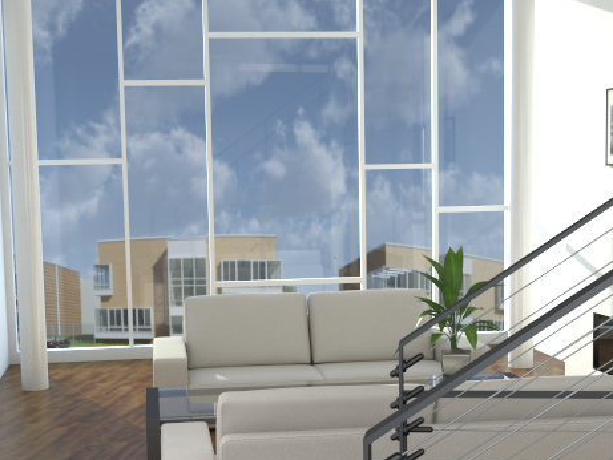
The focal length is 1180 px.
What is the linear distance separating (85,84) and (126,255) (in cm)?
112

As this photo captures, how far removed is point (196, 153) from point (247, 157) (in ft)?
1.11

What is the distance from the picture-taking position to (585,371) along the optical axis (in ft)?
19.9

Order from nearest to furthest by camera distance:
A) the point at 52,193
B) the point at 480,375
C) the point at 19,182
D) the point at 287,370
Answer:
the point at 480,375
the point at 287,370
the point at 19,182
the point at 52,193

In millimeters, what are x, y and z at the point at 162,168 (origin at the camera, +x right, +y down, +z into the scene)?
(-928, -396, 7668)

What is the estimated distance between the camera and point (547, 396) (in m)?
2.48

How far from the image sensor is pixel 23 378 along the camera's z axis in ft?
21.6

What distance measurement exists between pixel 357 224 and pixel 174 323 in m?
1.38

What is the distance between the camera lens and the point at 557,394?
2486 millimetres

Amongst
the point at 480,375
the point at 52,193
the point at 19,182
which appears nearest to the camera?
the point at 480,375

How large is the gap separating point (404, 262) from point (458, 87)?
4.00 ft

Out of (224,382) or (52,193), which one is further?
(52,193)

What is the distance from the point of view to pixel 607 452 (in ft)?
11.2

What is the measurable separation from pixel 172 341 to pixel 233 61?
240 cm

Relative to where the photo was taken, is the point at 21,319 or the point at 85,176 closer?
the point at 21,319

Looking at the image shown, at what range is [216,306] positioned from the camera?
6005 millimetres

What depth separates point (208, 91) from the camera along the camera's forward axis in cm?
766

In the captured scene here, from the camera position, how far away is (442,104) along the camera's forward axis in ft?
26.0

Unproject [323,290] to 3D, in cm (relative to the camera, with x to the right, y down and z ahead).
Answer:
(12, 41, 786)

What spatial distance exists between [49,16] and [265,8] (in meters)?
1.36

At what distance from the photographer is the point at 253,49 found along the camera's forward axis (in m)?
7.72

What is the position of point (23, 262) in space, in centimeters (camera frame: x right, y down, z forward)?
(-157, 18, 653)

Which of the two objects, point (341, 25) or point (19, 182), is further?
point (341, 25)
